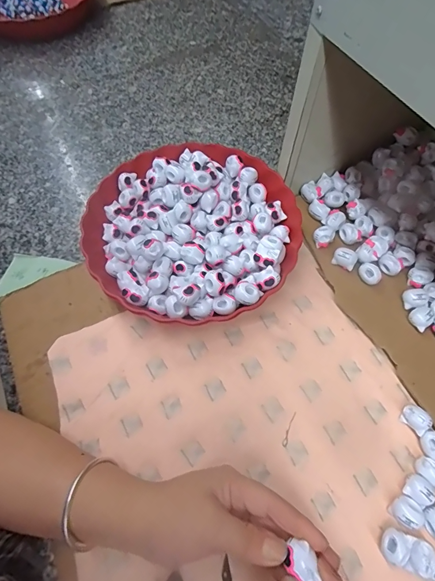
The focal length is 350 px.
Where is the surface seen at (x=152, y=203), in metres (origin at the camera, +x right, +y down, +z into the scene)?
(-0.078, -0.104, 0.419)

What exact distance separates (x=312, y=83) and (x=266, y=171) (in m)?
0.133

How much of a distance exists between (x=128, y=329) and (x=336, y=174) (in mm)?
320

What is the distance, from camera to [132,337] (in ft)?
1.257

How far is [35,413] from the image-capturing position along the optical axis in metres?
0.351

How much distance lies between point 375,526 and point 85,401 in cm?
28.7

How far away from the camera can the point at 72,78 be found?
0.576m

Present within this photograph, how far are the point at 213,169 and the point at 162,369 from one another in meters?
0.237

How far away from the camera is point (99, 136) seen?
52.2 cm

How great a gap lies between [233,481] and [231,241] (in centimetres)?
22.4

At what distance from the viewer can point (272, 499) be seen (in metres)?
0.255

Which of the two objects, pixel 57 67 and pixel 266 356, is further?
pixel 57 67

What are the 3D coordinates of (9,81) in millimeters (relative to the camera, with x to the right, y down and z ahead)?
(-339, -340, 567)

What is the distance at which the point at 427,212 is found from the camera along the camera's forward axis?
0.417 meters

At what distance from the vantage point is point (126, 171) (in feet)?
1.397

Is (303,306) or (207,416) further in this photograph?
(303,306)

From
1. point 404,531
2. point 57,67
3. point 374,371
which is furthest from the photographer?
point 57,67

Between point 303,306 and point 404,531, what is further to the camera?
point 303,306

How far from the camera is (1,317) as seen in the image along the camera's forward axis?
39.6 cm

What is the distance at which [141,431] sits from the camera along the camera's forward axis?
1.133 feet

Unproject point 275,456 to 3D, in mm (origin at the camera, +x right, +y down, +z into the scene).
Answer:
(55, 155, 334)

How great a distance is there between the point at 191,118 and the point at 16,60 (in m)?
0.329

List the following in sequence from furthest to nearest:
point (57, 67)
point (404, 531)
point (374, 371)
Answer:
point (57, 67), point (374, 371), point (404, 531)
